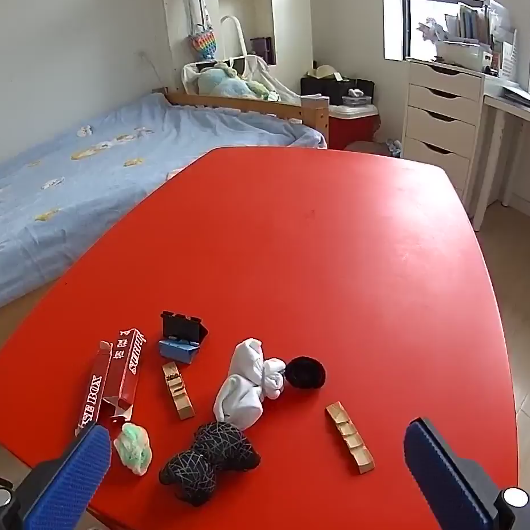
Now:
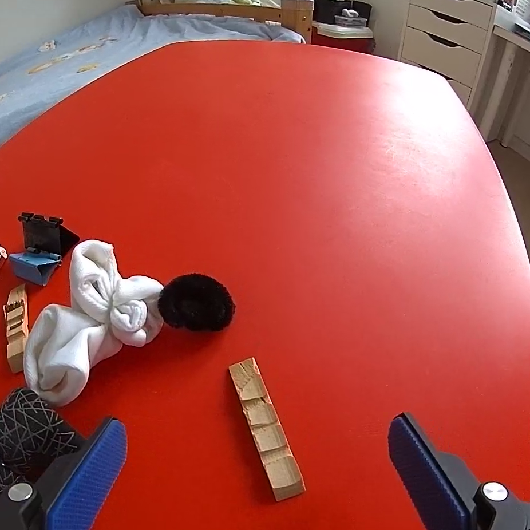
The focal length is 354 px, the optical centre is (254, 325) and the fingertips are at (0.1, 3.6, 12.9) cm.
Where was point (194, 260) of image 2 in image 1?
[291, 346]
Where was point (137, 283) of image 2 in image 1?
[274, 362]
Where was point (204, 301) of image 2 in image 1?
[311, 372]
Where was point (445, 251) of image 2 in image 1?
[445, 332]
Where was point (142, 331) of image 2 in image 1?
[279, 389]
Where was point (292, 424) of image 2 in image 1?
[366, 434]
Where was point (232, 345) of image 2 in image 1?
[325, 395]
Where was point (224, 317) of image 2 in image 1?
[322, 380]
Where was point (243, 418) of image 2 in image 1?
[338, 432]
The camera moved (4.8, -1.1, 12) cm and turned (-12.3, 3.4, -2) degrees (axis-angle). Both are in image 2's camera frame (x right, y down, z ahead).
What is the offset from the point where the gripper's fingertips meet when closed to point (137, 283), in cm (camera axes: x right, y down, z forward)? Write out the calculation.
In image 1: (274, 362)
Lens distortion: small
Without the rotation = (274, 362) rotated by (12.3, -3.4, 2) degrees = (253, 286)
Shift in x = 253 - 137 = 116 px
Pixels from centre = 253 - 254 = -1 px
Depth = (focal length × move right - pixels from centre × move ahead) / shift = (354 × 4.8 - (-1) × 12) / 116 = (1699.2 - (-12)) / 116 = 1711.2 / 116 = 14.8 cm
Right of the camera ≈ -5.1 cm
Down from the camera ≈ -1.8 cm
Offset = (right, down, depth) - fingertips = (-5.1, -1.8, 14.8) - (0.1, 3.6, 12.9) = (-5.2, -5.4, 1.9) cm
Would the fingertips close on that exact spot? no
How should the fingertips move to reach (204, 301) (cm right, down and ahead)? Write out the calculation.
In image 1: (311, 372)
Lens distortion: small
Without the rotation = (311, 372) rotated by (12.3, -3.4, 2) degrees = (289, 297)
Shift in x = 289 - 204 = 85 px
Pixels from centre = 289 - 254 = 35 px
Depth = (focal length × move right - pixels from centre × move ahead) / shift = (354 × 4.8 - 35 × 12) / 85 = (1699.2 - 420) / 85 = 1279.2 / 85 = 15.0 cm
Right of the camera = (x - centre x) × depth / focal length = (204 - 254) × 15.0 / 354 = -2.1 cm
Down from the camera = (y - centre y) × depth / focal length = (301 - 325) × 15.0 / 354 = -1.0 cm
Offset = (right, down, depth) - fingertips = (-2.1, -1.0, 15.0) - (0.1, 3.6, 12.9) = (-2.2, -4.6, 2.1) cm
Would the fingertips close on that exact spot? no
